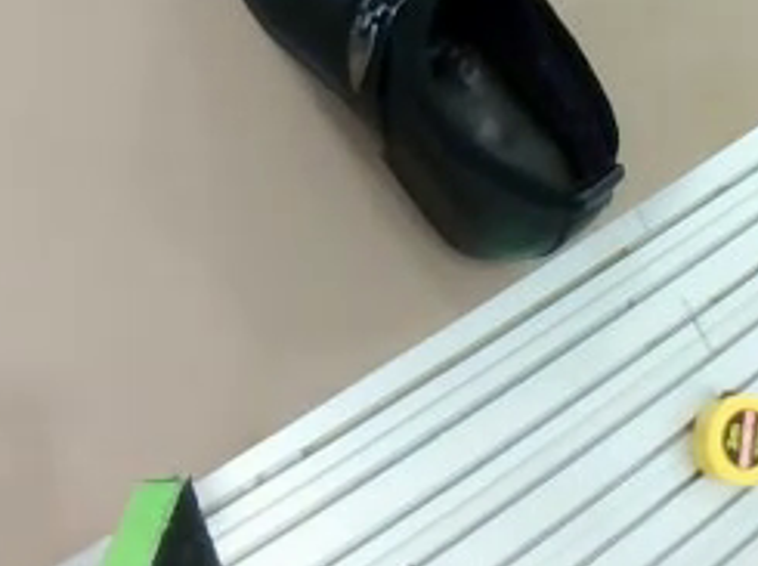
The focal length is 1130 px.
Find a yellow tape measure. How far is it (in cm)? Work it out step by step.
Pixel: (737, 440)
Edges: (737, 394), (737, 484)
Span in pixels = 484 - 394 = 90 px
True span ≈ 5.8 cm
Depth = focal length × true span / span in pixels = 1130 × 5.8 / 90 = 72.8 cm
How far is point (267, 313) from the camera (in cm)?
47.8
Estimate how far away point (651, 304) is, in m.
0.716
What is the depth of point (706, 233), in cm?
74.3
